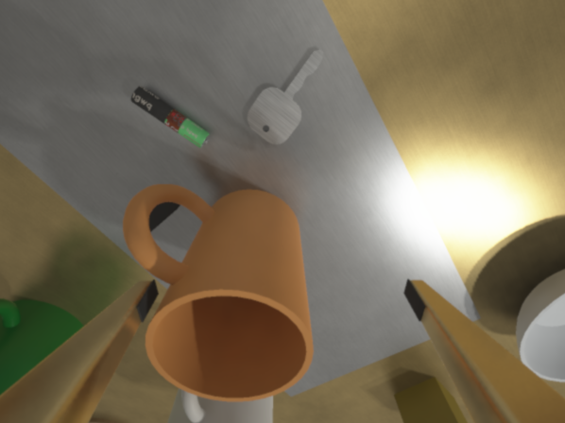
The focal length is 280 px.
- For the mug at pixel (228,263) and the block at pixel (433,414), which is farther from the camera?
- I'd go with the block.
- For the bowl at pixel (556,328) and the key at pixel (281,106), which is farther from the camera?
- I'd go with the bowl.
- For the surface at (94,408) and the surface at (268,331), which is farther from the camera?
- I'd go with the surface at (268,331).
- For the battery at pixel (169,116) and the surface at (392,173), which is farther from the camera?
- I'd go with the surface at (392,173).
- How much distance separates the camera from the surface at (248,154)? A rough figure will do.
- That's 18 centimeters.
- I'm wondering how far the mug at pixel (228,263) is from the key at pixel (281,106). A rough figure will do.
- 10 centimeters or so.
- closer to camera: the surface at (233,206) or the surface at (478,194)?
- Should be the surface at (233,206).
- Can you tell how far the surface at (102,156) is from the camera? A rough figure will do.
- Roughly 18 centimeters from the viewpoint.
